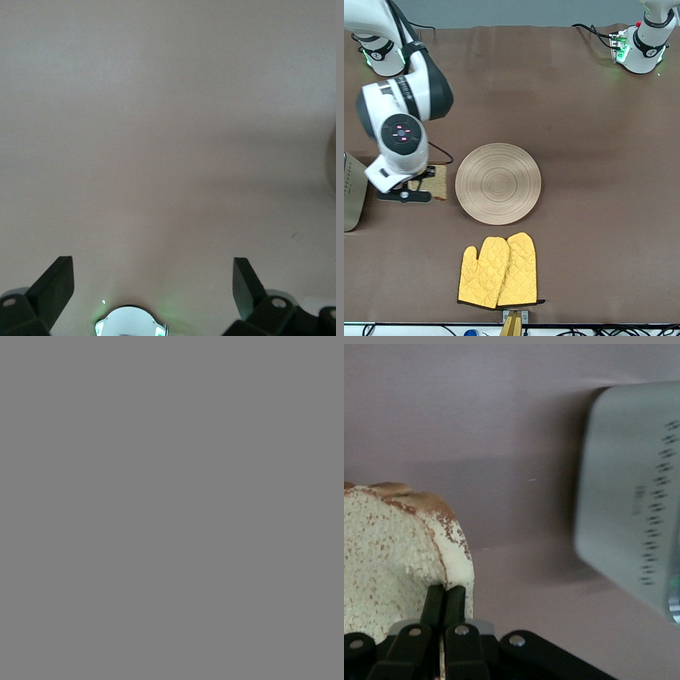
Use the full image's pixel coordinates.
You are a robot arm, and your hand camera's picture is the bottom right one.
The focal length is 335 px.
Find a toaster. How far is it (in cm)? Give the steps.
Position in the image: (646, 523)
Edges: (658, 383), (658, 612)
Size in the image = 612 - 383 = 229 px
Physical size ~ 23.6 cm
Depth = focal length * physical size / size in the image = 335 * 23.6 / 229 = 34.5 cm
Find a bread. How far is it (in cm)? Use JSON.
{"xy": [380, 551], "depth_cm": 17.5}
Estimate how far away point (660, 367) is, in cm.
45.5
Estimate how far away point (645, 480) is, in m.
0.336
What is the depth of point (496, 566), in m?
0.448
